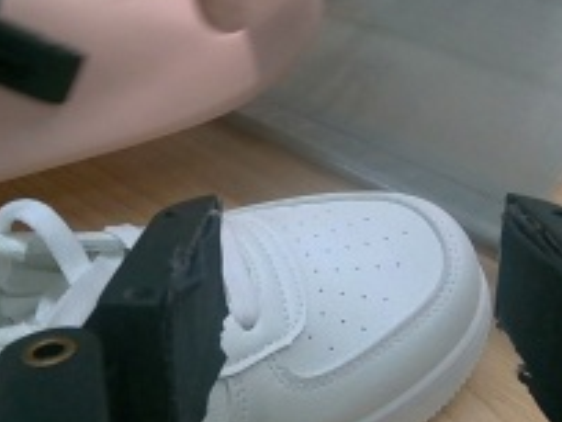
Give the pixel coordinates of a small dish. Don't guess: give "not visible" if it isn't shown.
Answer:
not visible
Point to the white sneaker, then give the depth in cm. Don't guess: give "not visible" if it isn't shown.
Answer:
(334,277), 19.4 cm
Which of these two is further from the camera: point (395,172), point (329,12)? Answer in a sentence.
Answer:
Point (329,12) is further.
